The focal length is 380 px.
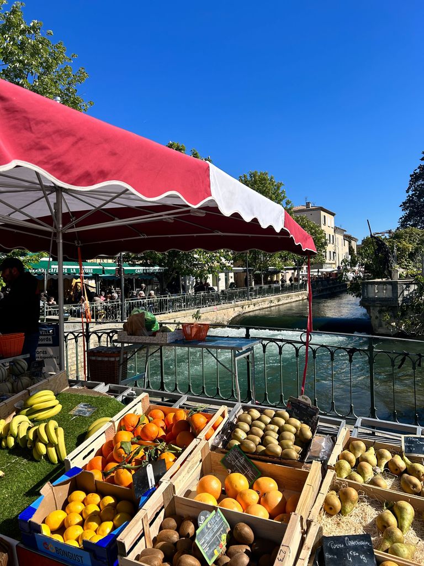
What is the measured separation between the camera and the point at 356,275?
2888 centimetres

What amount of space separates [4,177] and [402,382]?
12.6m

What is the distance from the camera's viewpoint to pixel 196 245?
5.77 m

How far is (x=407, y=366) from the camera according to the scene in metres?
13.8

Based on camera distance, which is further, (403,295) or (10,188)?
(403,295)

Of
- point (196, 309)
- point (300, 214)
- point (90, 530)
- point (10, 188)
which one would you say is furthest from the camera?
point (300, 214)

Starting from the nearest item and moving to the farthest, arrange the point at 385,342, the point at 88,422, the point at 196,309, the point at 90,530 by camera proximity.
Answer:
the point at 90,530, the point at 88,422, the point at 385,342, the point at 196,309

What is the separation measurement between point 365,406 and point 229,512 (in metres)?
9.16

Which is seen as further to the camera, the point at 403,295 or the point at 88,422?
the point at 403,295

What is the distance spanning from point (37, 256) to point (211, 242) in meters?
8.71

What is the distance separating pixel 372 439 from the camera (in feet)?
8.98

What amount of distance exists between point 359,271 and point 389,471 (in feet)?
111

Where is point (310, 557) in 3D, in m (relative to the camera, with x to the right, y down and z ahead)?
(0.44, 1.24, 1.70)

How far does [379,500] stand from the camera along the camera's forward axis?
2.05m

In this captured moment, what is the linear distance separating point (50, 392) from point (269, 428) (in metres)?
1.81

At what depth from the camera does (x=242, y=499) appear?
2.02m

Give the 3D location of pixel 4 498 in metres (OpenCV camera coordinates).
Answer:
(-1.21, 1.26, 2.20)

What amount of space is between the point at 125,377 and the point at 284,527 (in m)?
4.34

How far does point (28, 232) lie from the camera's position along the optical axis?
17.9 feet

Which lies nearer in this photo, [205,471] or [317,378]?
[205,471]

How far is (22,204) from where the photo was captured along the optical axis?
459 centimetres

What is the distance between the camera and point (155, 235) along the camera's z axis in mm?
5535

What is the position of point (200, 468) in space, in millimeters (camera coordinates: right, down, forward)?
(-70, 1139, 2314)
